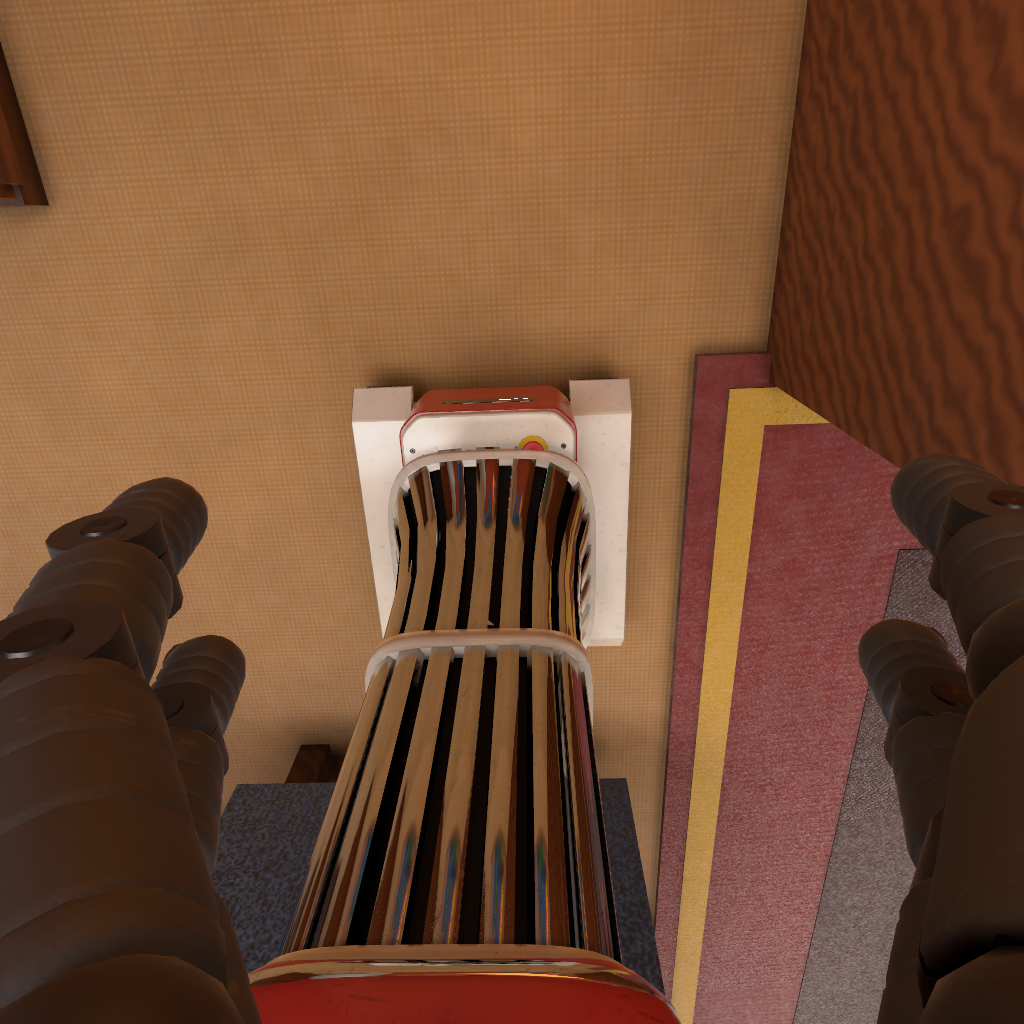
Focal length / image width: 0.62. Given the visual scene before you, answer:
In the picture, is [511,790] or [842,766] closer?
[511,790]

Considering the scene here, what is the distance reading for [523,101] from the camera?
1.04 m

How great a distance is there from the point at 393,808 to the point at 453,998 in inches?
7.51

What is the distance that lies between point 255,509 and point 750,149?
1.12 meters

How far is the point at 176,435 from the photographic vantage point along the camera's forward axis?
1.28m

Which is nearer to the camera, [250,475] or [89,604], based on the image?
[89,604]

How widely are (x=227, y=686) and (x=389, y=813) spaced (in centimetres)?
47.4

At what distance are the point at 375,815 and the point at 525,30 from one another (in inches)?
43.18

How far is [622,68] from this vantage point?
101.7 centimetres

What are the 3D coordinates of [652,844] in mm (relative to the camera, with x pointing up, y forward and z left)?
(-870, 1709, -367)

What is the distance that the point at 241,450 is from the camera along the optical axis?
1286 mm

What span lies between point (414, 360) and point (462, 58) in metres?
0.48

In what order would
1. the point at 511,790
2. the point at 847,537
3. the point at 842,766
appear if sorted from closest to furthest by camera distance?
the point at 511,790
the point at 847,537
the point at 842,766

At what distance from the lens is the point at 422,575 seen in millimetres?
867

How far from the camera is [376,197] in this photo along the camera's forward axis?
1098 millimetres

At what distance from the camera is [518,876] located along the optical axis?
492 millimetres

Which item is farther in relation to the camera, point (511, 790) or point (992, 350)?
point (992, 350)

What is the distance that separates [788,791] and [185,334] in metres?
1.66

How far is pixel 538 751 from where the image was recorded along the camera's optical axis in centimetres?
58.0

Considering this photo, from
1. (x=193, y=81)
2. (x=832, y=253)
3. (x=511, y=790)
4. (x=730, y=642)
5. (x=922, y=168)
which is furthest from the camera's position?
(x=730, y=642)

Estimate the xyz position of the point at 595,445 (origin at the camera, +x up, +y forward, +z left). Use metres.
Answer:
(0.115, 1.132, -0.145)

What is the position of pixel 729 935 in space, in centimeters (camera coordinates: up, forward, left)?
(-117.2, 180.9, -60.2)

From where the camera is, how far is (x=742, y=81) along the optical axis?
1021mm
